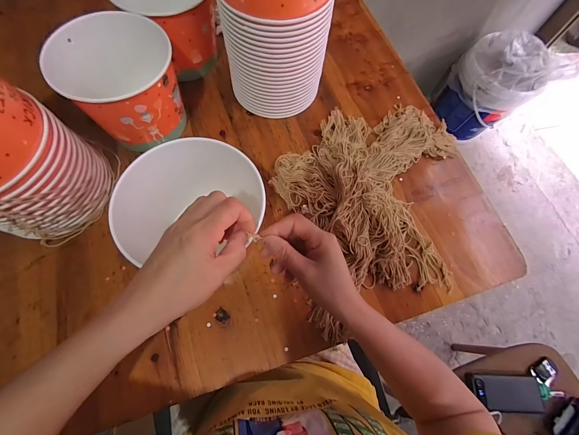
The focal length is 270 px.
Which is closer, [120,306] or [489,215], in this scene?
[120,306]

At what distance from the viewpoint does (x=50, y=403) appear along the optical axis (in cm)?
20.2

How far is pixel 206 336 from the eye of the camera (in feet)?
1.231

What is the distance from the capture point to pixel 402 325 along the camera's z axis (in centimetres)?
103.5

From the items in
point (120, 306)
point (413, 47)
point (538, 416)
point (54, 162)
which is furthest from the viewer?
point (413, 47)

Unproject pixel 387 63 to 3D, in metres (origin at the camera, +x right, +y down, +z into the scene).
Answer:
(0.205, -0.322, 0.569)

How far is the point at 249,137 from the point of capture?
0.492 metres

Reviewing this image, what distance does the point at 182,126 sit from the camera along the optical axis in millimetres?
481

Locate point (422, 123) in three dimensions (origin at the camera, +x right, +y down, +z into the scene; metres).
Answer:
(0.246, -0.174, 0.502)

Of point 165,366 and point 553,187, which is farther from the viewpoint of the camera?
point 553,187

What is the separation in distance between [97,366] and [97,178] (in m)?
0.304

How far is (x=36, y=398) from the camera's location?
0.200 meters

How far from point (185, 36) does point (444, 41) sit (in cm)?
107.3

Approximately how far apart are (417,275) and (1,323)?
1.927 ft

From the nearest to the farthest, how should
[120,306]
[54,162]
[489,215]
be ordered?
[120,306]
[54,162]
[489,215]

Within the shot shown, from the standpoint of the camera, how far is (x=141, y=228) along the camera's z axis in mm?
315

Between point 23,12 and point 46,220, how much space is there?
1.735ft

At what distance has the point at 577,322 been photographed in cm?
105.6

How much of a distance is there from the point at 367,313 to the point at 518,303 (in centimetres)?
116.2

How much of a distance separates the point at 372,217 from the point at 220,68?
16.50 inches

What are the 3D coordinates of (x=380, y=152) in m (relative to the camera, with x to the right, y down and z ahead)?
(0.153, -0.109, 0.458)

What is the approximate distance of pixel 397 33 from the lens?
97.4 centimetres

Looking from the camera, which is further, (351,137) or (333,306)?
(351,137)
